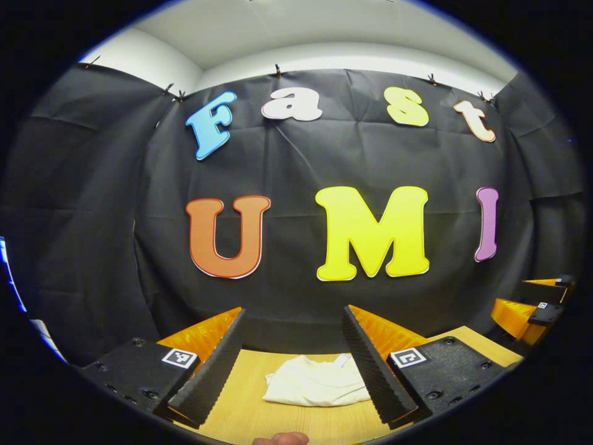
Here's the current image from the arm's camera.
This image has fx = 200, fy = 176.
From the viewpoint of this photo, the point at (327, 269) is 51.3 cm away.
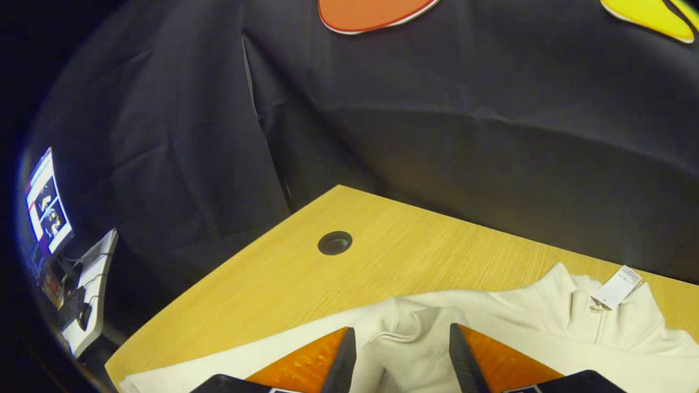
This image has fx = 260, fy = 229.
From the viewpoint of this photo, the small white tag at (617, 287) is 16.5 cm away.
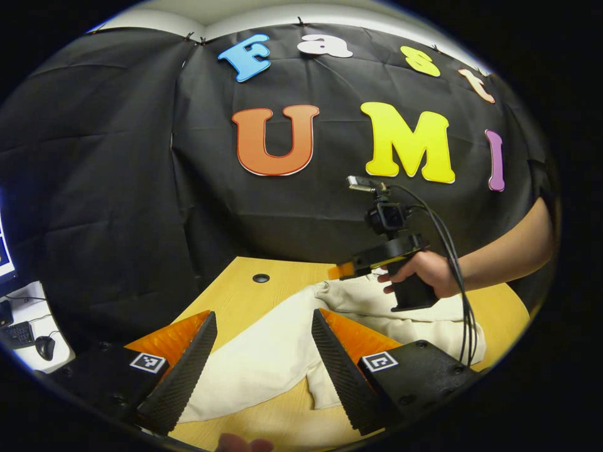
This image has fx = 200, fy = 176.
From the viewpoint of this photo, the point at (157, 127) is 51.3 cm away.
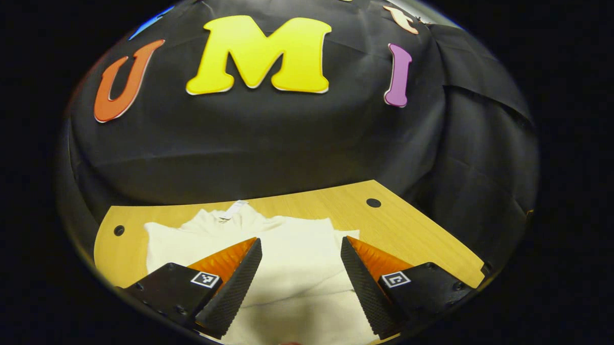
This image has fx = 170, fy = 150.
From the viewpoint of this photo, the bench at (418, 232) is 34.9 cm away.
